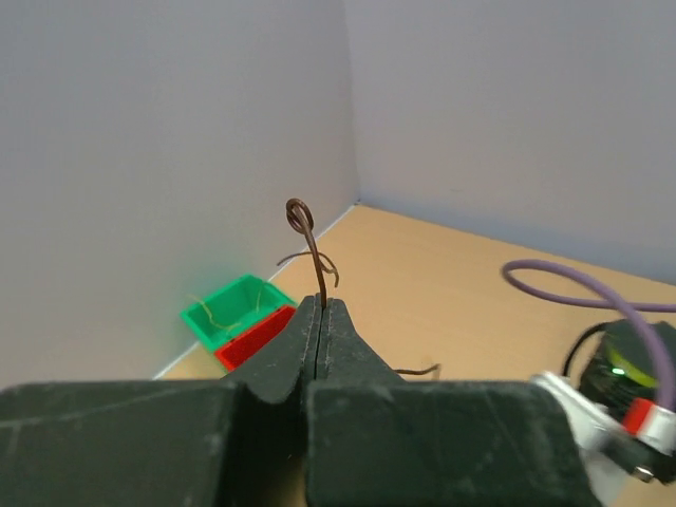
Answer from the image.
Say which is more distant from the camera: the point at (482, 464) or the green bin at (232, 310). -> Of the point at (482, 464) and the green bin at (232, 310), the more remote from the camera is the green bin at (232, 310).
